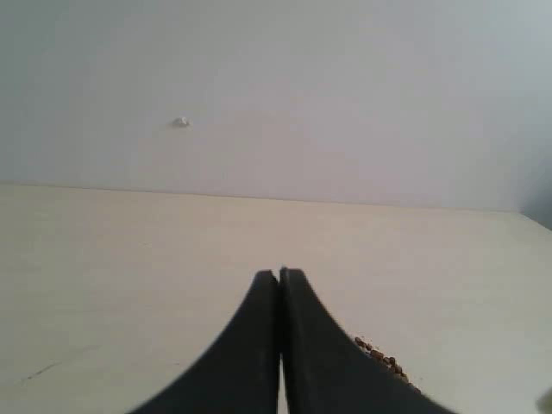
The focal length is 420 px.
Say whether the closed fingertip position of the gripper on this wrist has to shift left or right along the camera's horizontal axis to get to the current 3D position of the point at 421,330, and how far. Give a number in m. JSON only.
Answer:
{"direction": "right", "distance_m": 0.173}

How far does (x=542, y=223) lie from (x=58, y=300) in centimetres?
108.5

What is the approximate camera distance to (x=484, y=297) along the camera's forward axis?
613 millimetres

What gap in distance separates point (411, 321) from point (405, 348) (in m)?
0.056

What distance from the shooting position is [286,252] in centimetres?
62.7

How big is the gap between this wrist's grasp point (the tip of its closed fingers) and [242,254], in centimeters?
47.6

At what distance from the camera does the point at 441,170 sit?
900 millimetres

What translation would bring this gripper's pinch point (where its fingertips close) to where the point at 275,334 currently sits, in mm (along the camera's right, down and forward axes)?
(-1, -1, -30)

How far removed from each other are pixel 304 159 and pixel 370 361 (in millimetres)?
718

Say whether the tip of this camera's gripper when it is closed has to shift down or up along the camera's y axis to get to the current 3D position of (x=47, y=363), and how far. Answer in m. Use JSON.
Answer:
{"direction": "down", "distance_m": 0.114}

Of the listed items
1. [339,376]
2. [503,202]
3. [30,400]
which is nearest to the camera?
[339,376]

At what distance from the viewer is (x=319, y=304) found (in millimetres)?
93

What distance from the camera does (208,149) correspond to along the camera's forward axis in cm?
71.6

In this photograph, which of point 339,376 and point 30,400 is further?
point 30,400

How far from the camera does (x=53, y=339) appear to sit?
38.0cm

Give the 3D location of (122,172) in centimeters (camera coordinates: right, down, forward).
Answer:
(-24.5, -2.4, 68.8)

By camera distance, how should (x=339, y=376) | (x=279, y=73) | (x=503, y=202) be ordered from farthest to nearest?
(x=503, y=202)
(x=279, y=73)
(x=339, y=376)

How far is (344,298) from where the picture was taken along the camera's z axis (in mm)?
538

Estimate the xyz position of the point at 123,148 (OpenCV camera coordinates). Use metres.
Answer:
(-0.237, -0.062, 0.671)

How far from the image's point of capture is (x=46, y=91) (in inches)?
23.60

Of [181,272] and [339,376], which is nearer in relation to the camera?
[339,376]

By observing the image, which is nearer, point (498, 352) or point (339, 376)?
point (339, 376)

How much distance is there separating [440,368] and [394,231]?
0.348m

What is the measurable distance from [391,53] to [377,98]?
0.079 m

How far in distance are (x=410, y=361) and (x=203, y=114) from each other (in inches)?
18.13

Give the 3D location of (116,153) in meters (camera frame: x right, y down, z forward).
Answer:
(-0.248, -0.053, 0.671)

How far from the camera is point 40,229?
538 mm
